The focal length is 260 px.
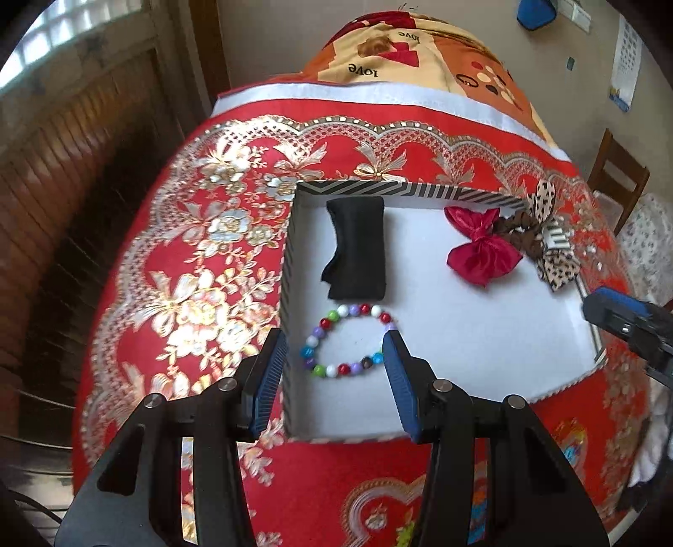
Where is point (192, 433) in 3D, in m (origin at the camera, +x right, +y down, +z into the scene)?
(-0.046, 0.052, 0.065)

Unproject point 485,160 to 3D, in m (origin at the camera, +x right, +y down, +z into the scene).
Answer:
(0.234, -0.176, 0.320)

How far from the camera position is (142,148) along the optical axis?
375 millimetres

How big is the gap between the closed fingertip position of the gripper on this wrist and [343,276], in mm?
81

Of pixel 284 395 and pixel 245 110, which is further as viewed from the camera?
pixel 245 110

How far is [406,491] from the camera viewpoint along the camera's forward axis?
5.56 inches

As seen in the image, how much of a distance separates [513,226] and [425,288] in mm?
140

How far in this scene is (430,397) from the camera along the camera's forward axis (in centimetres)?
7.4

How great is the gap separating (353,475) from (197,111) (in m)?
0.772

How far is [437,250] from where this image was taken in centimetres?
24.9

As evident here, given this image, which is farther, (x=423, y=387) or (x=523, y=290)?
(x=523, y=290)

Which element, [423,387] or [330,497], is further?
[330,497]

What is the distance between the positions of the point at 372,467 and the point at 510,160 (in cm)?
45.5

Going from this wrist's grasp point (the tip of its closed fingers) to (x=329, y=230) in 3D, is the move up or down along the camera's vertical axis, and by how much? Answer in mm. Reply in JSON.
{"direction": "up", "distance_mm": 80}

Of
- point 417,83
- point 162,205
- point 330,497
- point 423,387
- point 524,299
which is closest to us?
point 423,387

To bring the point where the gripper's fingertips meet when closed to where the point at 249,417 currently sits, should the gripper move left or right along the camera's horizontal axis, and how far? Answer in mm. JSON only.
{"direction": "left", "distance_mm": 25}

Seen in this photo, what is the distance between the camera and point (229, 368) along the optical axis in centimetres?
18.9

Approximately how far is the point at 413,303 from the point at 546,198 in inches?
8.78

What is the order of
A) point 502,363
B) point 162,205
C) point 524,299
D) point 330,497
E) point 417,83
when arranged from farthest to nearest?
point 417,83 → point 162,205 → point 524,299 → point 502,363 → point 330,497

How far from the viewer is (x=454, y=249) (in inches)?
9.12

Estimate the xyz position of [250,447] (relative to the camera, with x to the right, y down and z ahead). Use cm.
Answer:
(-6.3, 13.1, 15.8)

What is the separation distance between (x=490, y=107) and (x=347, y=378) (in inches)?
18.66

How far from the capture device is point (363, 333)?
0.205 m

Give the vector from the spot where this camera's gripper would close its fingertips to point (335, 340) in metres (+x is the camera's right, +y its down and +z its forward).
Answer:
(0.002, 0.017, 0.071)

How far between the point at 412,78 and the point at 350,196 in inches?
11.35

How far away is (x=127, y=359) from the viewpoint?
0.602 ft

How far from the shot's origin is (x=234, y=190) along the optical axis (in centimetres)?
29.2
